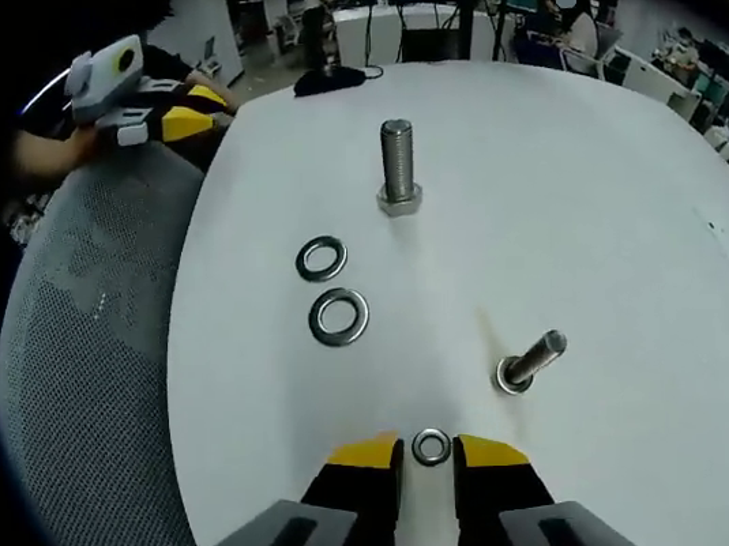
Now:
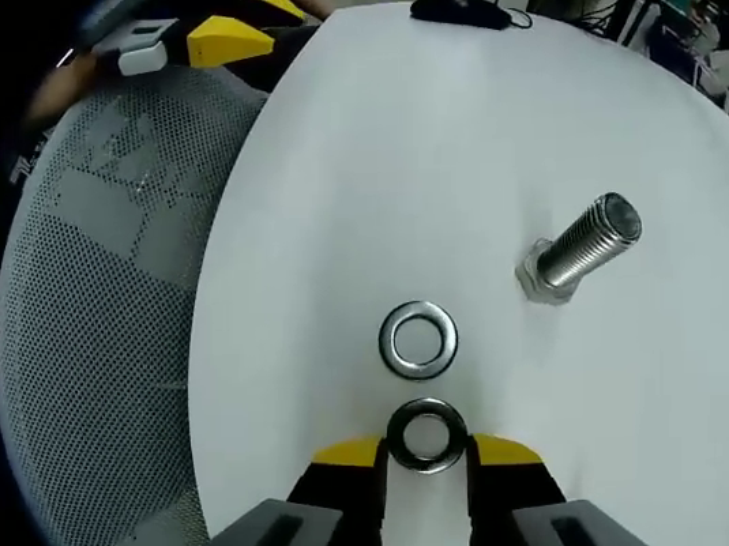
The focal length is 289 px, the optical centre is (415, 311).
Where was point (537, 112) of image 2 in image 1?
hidden
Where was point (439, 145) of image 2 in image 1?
[321, 162]
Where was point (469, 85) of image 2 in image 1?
[338, 125]
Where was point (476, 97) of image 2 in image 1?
[343, 130]
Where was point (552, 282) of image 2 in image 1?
[397, 192]
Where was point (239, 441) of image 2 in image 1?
[206, 383]
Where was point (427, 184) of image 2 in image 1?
[316, 183]
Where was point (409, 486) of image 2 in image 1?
[339, 362]
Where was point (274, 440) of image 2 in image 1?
[232, 367]
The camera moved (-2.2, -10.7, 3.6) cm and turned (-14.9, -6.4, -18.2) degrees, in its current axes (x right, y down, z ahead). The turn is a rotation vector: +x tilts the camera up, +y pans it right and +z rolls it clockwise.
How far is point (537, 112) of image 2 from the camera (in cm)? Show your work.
In image 1: hidden, so can't triangulate
Depth: about 16.0 cm
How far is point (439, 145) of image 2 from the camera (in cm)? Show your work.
In image 1: (321, 162)
Lens distortion: too large to triangulate
Depth: about 15.4 cm
